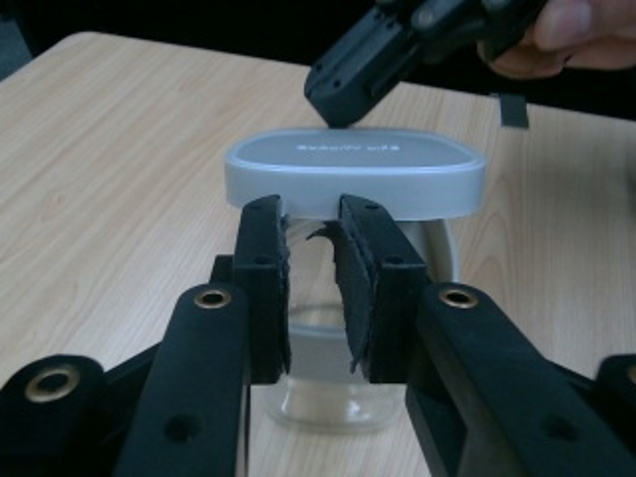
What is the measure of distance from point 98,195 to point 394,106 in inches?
10.07

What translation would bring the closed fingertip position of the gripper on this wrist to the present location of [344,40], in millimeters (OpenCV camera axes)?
(10, -82, 53)

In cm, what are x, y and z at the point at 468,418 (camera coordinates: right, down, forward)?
(2.0, 2.4, 5.9)

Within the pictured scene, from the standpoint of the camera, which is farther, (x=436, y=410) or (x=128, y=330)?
(x=128, y=330)

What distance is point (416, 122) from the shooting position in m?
0.368

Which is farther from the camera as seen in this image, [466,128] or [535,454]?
[466,128]

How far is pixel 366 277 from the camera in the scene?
0.278ft

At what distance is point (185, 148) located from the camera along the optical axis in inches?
13.46

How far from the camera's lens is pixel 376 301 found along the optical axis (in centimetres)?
8.1

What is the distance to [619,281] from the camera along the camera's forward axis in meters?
0.267

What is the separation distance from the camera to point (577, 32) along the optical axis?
0.151 m

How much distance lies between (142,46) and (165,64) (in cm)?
5.4

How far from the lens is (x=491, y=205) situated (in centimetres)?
30.6

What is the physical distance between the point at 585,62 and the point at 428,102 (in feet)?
0.659

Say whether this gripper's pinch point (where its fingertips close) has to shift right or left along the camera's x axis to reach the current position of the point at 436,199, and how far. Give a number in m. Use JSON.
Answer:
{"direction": "right", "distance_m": 0.032}

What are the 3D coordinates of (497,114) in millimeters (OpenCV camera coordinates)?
(150, -105, 375)

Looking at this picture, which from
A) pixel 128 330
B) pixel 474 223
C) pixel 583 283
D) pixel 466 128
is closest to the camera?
pixel 128 330

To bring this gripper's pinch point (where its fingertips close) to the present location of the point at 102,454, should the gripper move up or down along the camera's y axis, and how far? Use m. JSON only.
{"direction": "down", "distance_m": 0.023}

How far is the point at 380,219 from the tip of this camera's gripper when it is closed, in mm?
22

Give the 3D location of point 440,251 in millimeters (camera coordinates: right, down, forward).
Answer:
(41, 4, 149)

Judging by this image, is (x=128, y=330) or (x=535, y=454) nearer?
(x=535, y=454)

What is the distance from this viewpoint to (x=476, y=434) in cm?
5.7

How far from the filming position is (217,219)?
29.1cm

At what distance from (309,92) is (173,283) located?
151 mm

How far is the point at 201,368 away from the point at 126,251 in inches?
9.46

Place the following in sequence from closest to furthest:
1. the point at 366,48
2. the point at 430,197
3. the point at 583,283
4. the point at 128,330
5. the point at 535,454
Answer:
the point at 535,454, the point at 430,197, the point at 366,48, the point at 128,330, the point at 583,283

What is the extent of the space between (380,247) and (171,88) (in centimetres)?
37.7
